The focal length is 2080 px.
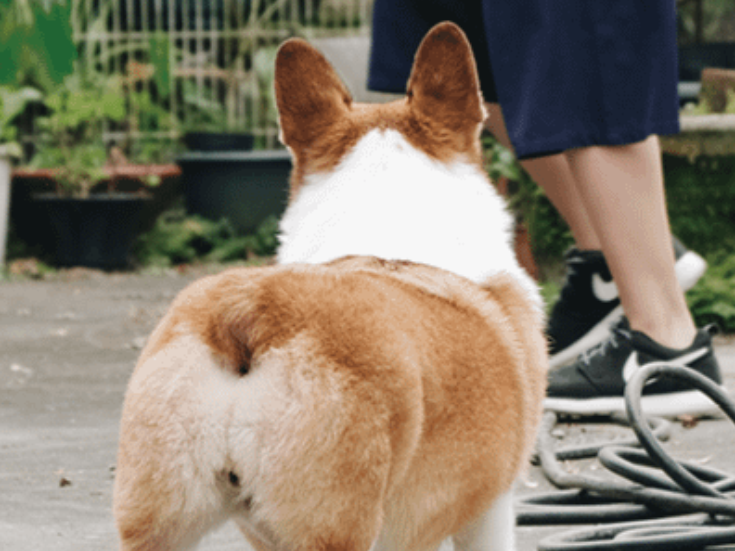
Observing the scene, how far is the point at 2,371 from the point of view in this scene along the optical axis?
5402 mm

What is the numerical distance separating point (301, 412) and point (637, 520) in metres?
1.12

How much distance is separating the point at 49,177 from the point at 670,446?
20.3ft

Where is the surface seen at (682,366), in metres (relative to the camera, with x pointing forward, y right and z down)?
(3.24, 0.48, 0.14)

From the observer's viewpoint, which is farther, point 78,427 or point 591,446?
point 78,427

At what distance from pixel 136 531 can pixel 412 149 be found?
0.64 metres

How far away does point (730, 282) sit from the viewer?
19.2ft

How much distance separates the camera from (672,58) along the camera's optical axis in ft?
12.5

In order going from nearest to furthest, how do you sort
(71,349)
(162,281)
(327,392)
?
(327,392)
(71,349)
(162,281)

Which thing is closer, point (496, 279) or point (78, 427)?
point (496, 279)

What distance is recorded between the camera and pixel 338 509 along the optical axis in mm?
2101

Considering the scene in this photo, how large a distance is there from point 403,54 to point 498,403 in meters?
1.62

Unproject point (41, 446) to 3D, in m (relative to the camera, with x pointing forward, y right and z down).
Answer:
(4.01, -0.63, 0.33)

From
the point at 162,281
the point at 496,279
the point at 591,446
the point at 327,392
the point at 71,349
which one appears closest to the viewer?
the point at 327,392

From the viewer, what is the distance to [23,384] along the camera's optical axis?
5.09 metres

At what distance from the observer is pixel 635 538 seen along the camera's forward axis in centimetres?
285

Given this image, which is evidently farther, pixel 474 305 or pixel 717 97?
pixel 717 97

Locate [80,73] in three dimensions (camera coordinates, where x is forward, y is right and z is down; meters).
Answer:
(9.92, -1.37, -0.97)

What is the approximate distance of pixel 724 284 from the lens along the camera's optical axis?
585cm

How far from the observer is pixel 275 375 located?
210 cm

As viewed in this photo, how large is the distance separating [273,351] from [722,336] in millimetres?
3884

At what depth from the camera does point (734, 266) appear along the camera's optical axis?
5916 mm

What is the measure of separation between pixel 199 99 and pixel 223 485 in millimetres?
8359
